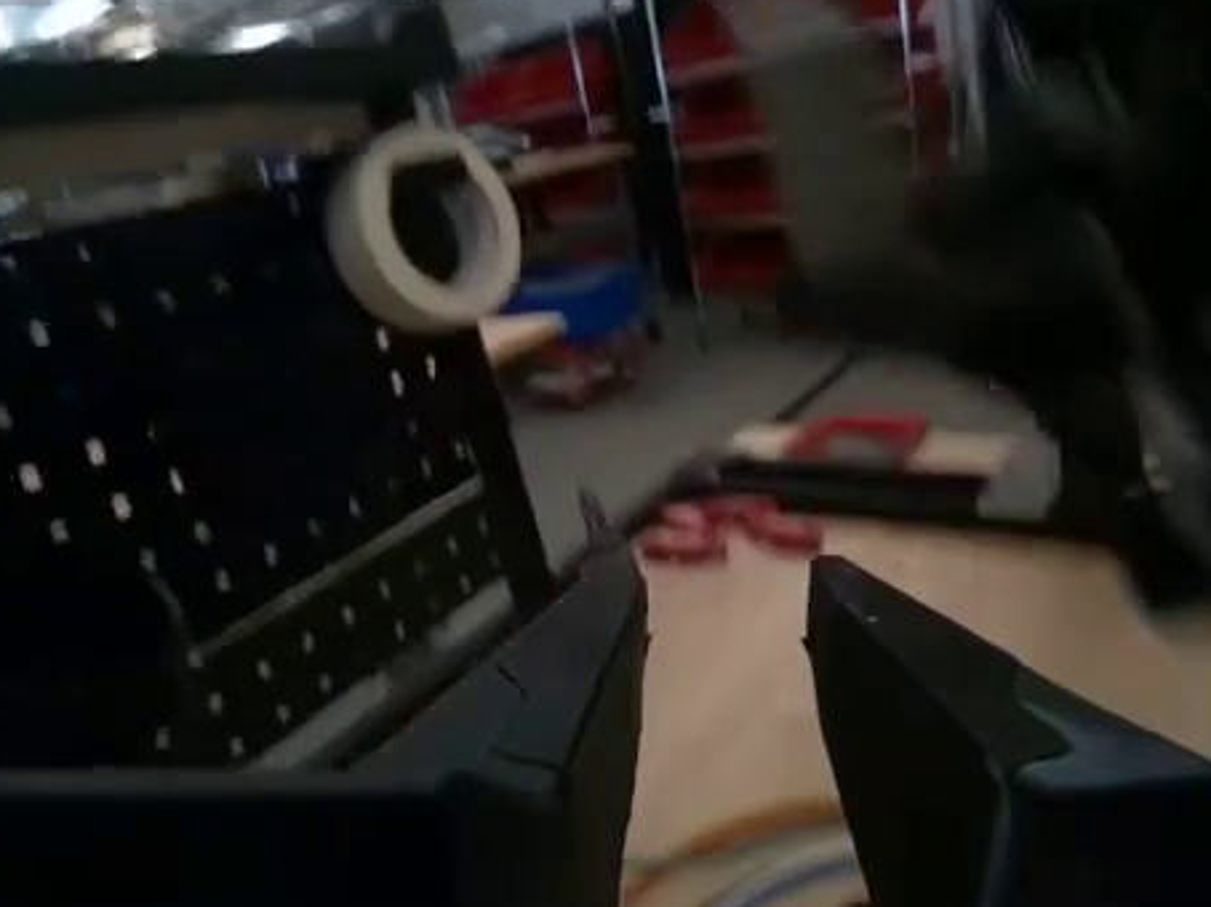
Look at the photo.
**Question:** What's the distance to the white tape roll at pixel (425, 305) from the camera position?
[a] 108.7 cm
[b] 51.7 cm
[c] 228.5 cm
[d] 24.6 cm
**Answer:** [b]

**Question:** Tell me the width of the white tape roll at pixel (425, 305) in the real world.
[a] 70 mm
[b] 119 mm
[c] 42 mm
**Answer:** [b]

